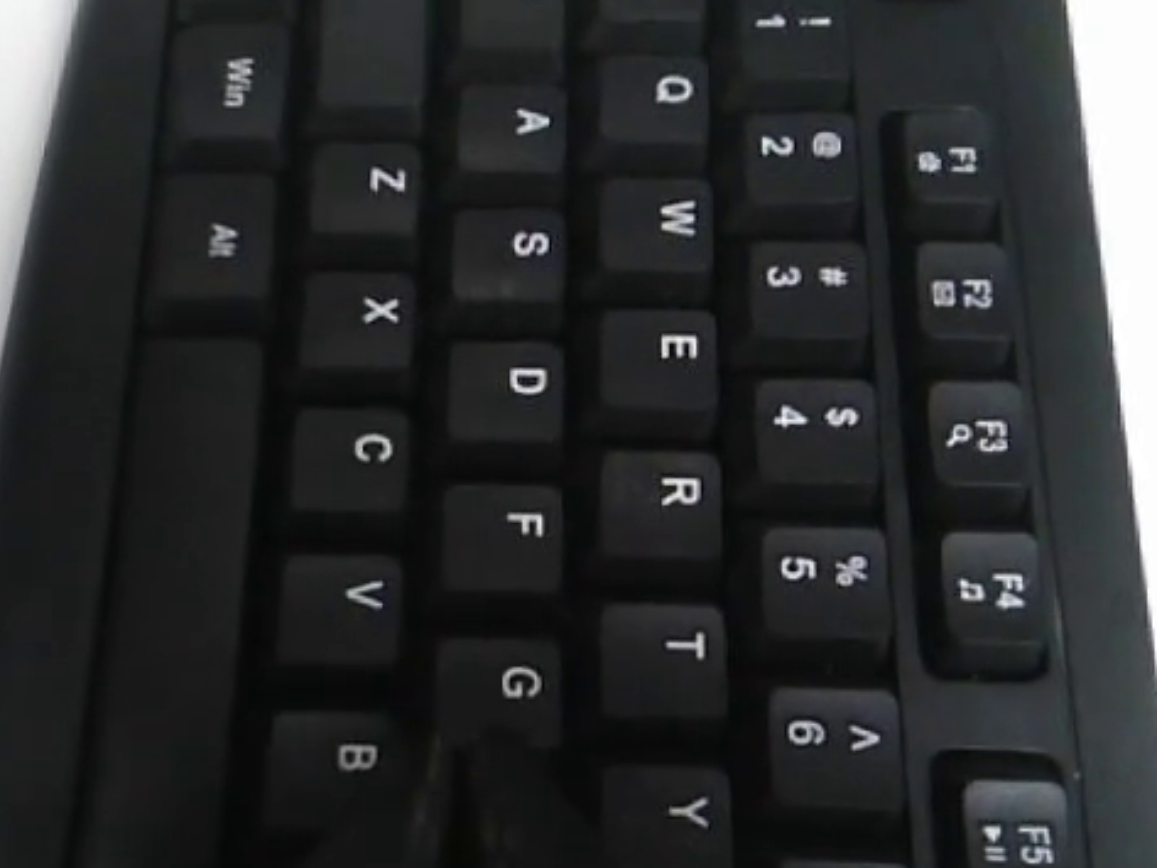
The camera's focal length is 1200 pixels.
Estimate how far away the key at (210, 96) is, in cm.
16.3
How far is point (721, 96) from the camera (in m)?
0.162
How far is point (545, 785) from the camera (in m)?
0.100
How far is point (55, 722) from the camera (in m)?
0.144
